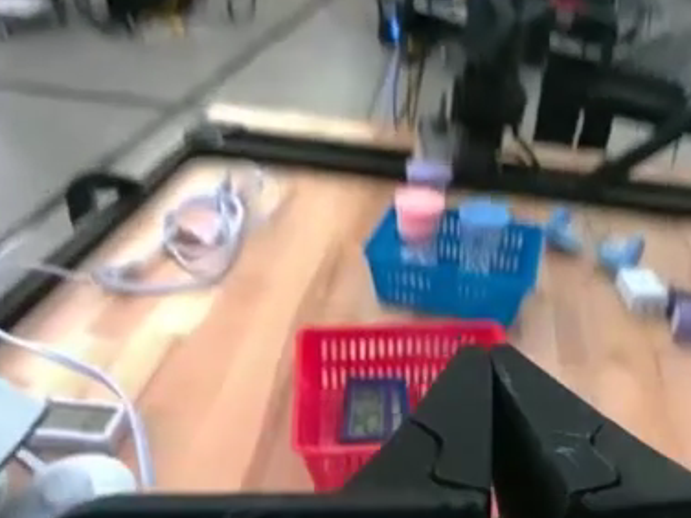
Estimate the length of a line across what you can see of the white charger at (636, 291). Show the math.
True span ~ 4.6 cm
Edges: (618, 291), (668, 291)
Span in pixels = 668 - 618 = 50 px
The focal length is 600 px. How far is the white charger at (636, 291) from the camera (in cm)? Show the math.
Depth = focal length * true span / span in pixels = 600 * 4.6 / 50 = 55.2 cm
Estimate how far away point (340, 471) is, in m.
0.359
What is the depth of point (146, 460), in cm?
37.7
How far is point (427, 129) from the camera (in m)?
0.838
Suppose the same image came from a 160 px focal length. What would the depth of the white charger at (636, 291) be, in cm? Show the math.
Depth = focal length * true span / span in pixels = 160 * 4.6 / 50 = 14.7 cm
